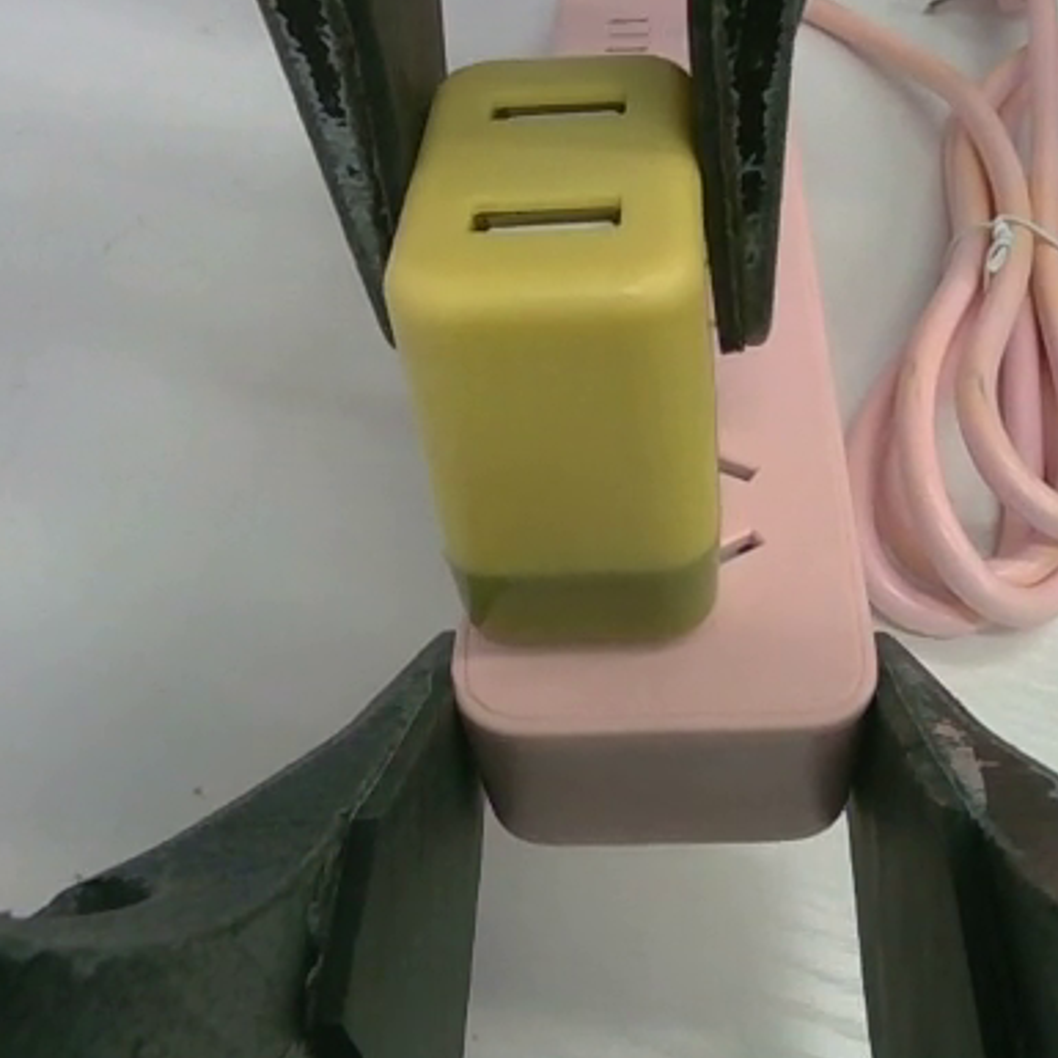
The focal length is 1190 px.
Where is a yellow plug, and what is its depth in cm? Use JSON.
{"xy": [545, 270], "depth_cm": 9.2}
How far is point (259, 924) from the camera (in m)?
0.07
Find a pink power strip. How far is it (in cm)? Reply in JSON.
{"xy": [666, 740], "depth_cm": 11.7}
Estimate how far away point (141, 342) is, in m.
0.24
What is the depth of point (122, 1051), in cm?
5.0
